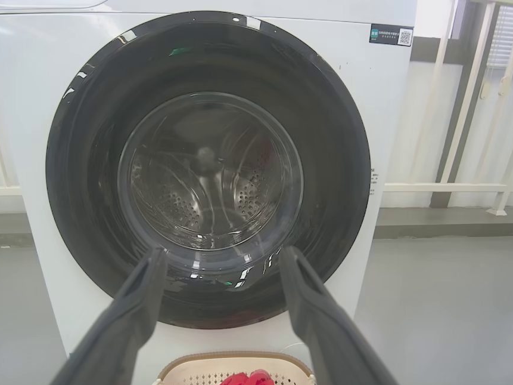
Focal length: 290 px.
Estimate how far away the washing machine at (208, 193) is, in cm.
47.1
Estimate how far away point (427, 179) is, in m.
1.504
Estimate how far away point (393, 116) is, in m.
0.451
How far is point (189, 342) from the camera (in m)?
0.567
